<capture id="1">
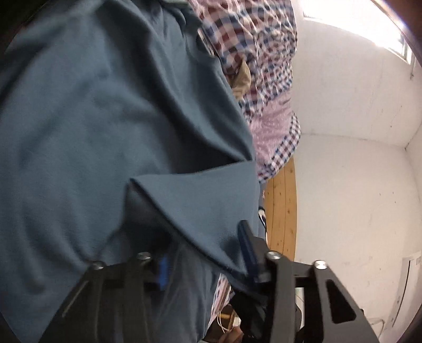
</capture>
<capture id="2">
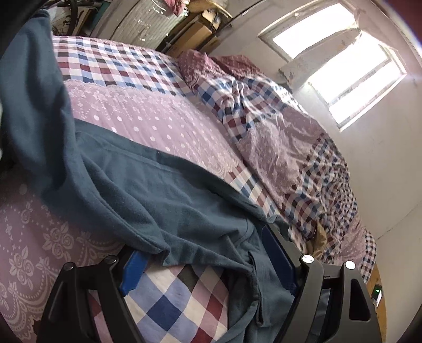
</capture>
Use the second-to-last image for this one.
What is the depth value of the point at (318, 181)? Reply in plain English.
The point at (318, 181) sits 116.6 cm from the camera.
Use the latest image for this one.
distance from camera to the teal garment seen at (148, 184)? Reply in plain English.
Measured from the camera, the teal garment seen at (148, 184) is 16.8 cm away.
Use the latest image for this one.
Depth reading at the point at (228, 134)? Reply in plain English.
In camera coordinates, the point at (228, 134) has a depth of 43.6 cm.
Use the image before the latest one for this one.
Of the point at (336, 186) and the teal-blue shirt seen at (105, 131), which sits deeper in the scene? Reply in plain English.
Of the point at (336, 186) and the teal-blue shirt seen at (105, 131), the more distant from the viewpoint is the point at (336, 186).
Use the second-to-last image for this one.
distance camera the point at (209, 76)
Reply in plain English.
The camera is separated from the point at (209, 76) by 19.7 cm.
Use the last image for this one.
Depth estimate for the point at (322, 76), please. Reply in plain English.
The point at (322, 76) appears at a camera distance of 79.5 cm.
